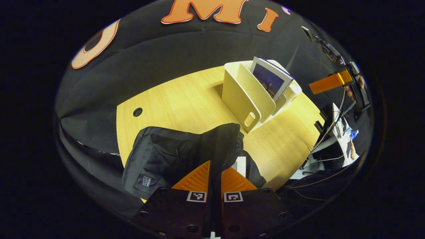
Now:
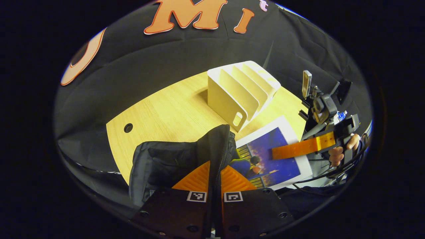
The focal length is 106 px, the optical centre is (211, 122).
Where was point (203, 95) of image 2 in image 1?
[219, 88]
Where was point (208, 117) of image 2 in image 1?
[219, 111]
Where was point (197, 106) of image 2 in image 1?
[210, 99]
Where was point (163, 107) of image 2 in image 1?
[175, 96]
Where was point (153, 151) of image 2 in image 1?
[156, 137]
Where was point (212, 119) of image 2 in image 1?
[222, 115]
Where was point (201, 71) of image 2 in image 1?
[220, 64]
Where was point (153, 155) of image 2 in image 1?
[154, 142]
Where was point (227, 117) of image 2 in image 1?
[239, 115]
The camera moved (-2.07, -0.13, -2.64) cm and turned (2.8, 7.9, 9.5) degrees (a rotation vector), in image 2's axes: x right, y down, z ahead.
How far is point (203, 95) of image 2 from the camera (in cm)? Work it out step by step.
In image 1: (219, 88)
Lens distortion: too large to triangulate
Estimated depth ~ 59.1 cm
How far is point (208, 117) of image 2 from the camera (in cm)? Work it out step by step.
In image 1: (219, 111)
Lens distortion: small
Corrected for the turn = (219, 111) rotated by (-2.8, -7.9, -9.5) degrees = (203, 116)
Shift in x = 203 - 208 = -5 px, too small to triangulate
Estimated depth ~ 50.9 cm
